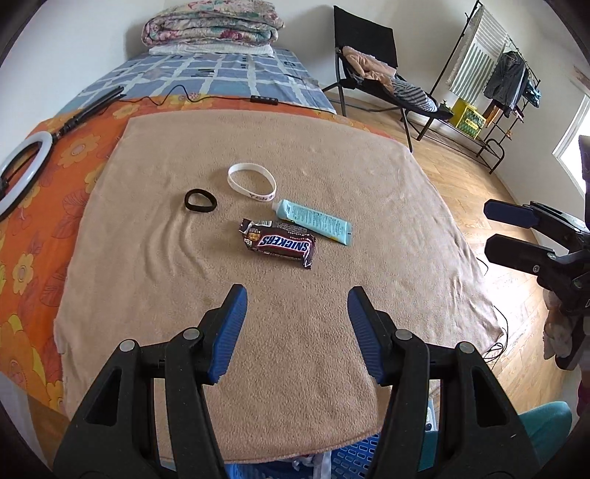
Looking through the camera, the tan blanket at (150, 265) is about 19.6 centimetres away.
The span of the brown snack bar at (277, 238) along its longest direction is 8.6 centimetres.
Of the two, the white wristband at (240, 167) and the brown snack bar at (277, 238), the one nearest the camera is the brown snack bar.
